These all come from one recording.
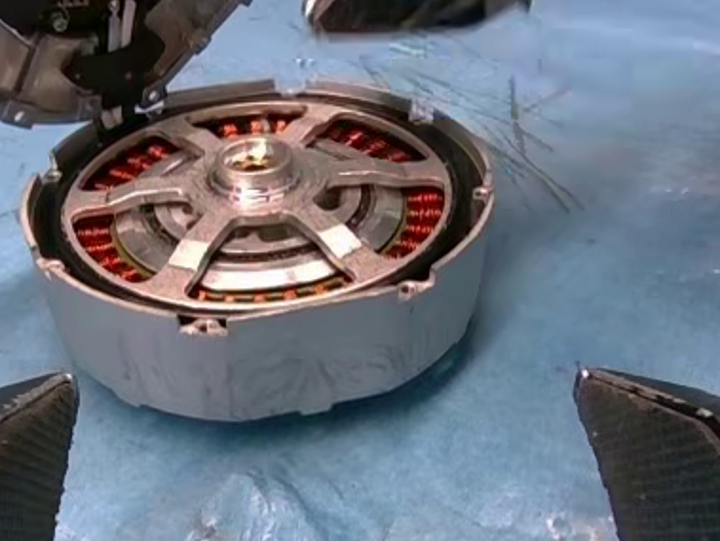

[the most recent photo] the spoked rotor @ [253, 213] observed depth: 15 centimeters
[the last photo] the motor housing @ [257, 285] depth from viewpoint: 14 centimeters
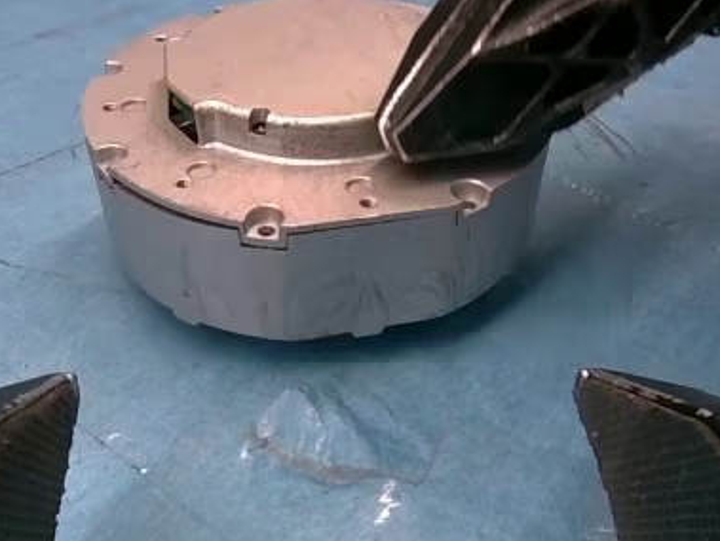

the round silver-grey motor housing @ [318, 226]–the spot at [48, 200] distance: 10 centimeters
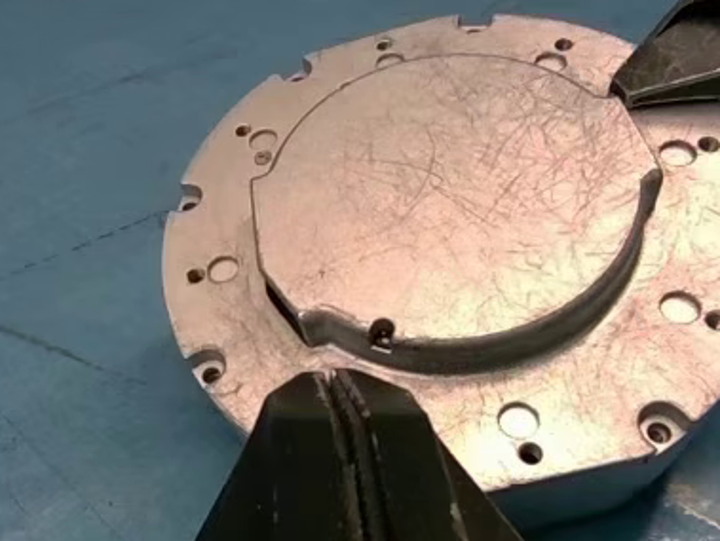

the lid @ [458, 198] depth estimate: 12 centimeters
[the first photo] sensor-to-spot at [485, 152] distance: 16 centimeters
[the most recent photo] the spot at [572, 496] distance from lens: 11 centimeters
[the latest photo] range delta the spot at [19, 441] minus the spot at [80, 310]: -3 centimeters
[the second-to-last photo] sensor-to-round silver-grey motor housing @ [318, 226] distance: 12 centimeters
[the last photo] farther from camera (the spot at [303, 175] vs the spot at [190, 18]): the spot at [190, 18]
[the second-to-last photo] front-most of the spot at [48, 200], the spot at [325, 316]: the spot at [325, 316]
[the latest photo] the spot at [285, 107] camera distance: 15 centimeters
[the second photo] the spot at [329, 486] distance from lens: 12 centimeters
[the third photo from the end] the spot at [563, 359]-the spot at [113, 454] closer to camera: the spot at [113, 454]
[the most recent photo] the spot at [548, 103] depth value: 14 centimeters
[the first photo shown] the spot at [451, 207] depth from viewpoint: 15 centimeters
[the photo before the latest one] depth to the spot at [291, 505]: 12 centimeters
